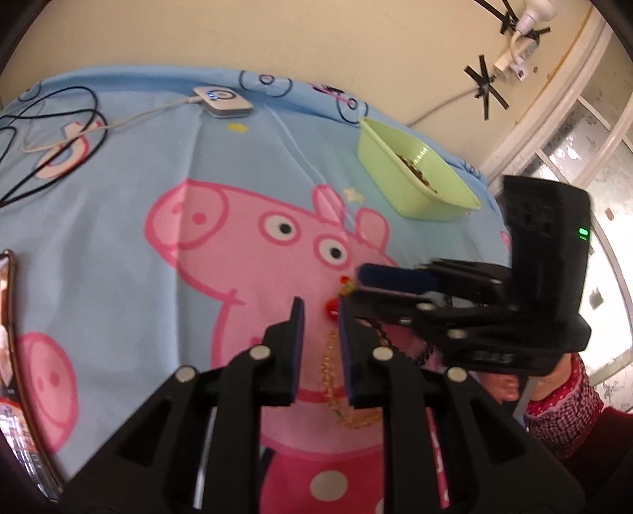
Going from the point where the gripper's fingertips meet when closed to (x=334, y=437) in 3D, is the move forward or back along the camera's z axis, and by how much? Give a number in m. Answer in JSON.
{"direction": "back", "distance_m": 0.018}

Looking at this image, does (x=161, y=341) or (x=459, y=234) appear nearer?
(x=161, y=341)

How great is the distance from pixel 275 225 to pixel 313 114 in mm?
265

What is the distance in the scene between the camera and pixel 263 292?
0.495ft

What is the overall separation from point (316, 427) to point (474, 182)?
0.67 m

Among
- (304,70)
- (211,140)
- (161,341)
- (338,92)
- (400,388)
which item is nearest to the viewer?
(400,388)

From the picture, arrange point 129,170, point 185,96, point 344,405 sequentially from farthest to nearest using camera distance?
point 185,96
point 129,170
point 344,405

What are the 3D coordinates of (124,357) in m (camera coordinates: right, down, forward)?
(-0.103, 0.056, 0.088)

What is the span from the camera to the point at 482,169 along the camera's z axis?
2.109ft

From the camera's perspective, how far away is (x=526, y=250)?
119mm

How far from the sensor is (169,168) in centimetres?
17.3

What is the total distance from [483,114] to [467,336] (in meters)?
0.65

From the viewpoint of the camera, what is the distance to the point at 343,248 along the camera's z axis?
0.20 metres

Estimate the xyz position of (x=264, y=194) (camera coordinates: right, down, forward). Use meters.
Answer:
(-0.047, -0.049, 0.203)

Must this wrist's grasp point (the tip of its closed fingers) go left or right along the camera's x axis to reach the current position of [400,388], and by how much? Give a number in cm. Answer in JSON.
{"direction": "right", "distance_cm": 2.4}

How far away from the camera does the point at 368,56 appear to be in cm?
31.6

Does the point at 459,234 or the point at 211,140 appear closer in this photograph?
the point at 211,140

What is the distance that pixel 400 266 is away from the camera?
0.733 ft

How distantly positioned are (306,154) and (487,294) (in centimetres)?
23.5

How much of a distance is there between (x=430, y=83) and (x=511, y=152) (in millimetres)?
419

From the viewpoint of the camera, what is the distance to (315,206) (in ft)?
0.72

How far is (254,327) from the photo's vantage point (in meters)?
0.14

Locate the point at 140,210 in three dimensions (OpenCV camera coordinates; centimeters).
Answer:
(-13.0, -3.0, 14.0)

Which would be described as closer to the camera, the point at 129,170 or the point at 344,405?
the point at 344,405

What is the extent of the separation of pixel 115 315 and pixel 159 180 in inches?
4.54

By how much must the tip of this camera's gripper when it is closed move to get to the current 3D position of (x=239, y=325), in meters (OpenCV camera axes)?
(-0.046, 0.008, 0.001)

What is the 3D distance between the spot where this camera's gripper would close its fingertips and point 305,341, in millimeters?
26
